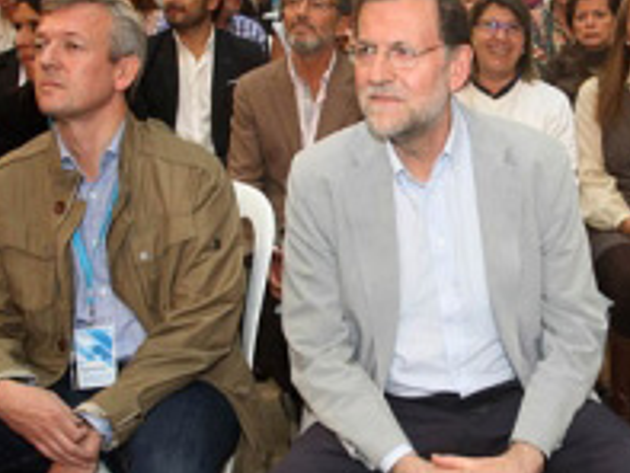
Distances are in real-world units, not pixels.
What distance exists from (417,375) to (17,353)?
40.3 inches

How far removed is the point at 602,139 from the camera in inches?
143

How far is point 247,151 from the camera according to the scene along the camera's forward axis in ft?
12.7

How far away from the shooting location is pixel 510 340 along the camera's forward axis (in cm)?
242

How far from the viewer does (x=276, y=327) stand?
11.4ft

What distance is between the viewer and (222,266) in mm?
2616

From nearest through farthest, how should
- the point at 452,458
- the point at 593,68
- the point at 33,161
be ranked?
the point at 452,458 → the point at 33,161 → the point at 593,68

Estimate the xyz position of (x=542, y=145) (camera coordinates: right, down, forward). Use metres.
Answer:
(0.58, -0.23, 2.42)

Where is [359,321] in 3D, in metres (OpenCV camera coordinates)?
(0.12, 0.21, 2.48)

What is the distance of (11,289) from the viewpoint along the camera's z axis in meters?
2.73

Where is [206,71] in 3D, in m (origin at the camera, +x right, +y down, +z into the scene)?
(-0.47, -0.76, 4.61)

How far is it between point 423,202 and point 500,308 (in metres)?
0.32

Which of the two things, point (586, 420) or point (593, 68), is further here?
point (593, 68)

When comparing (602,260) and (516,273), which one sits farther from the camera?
(602,260)

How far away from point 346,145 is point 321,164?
8 cm

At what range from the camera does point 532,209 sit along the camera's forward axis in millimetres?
2385

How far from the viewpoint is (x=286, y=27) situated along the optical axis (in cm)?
386

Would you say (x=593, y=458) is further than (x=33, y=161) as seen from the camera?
No

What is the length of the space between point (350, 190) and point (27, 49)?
222 cm

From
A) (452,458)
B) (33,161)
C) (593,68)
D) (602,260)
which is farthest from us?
(593,68)

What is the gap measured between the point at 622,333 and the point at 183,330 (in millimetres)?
1588

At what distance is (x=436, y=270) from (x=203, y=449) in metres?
0.70

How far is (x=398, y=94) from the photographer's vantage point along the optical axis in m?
2.29
